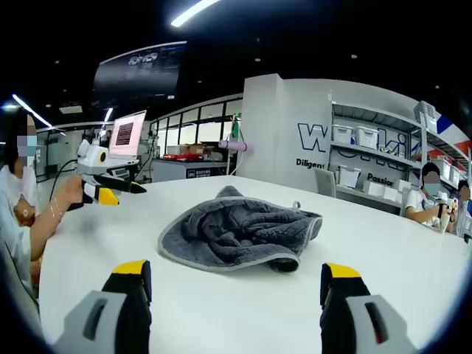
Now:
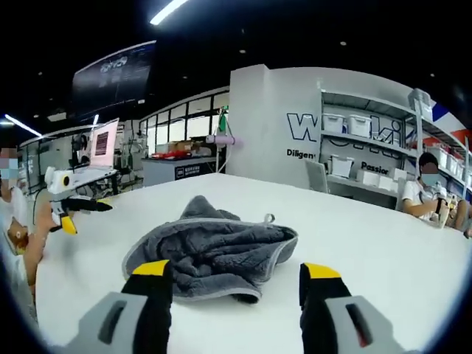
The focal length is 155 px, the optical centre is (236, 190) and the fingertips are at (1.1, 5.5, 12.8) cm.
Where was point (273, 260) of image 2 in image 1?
[310, 230]
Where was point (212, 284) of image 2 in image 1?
[259, 251]
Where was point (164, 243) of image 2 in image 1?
[207, 219]
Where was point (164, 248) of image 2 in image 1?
[207, 224]
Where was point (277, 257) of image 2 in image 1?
[312, 227]
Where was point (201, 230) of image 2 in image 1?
[243, 207]
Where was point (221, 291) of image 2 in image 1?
[268, 256]
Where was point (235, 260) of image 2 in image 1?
[278, 230]
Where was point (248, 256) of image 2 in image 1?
[289, 226]
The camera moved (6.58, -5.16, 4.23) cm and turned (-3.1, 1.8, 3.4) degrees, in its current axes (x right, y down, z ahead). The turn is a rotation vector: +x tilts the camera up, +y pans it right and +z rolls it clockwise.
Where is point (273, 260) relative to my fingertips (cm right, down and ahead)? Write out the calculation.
In image 1: (310, 230)
Lens distortion: too large to triangulate
Depth: about 19.0 cm
Right of the camera: about 5.0 cm
Down from the camera: about 9.5 cm
Offset = (right, down, depth) - fingertips = (5.0, 9.5, 19.0) - (1.1, 5.5, 12.8) = (3.9, 4.0, 6.2) cm
Would closing now pinch that exact spot? no
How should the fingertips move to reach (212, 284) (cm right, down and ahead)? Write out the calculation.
In image 1: (259, 251)
Lens distortion: too large to triangulate
Depth: about 18.4 cm
Right of the camera: about -3.3 cm
Down from the camera: about 12.9 cm
Offset = (right, down, depth) - fingertips = (-3.3, 12.9, 18.4) - (1.1, 5.5, 12.8) = (-4.4, 7.4, 5.6) cm
Would closing now pinch that exact spot? no
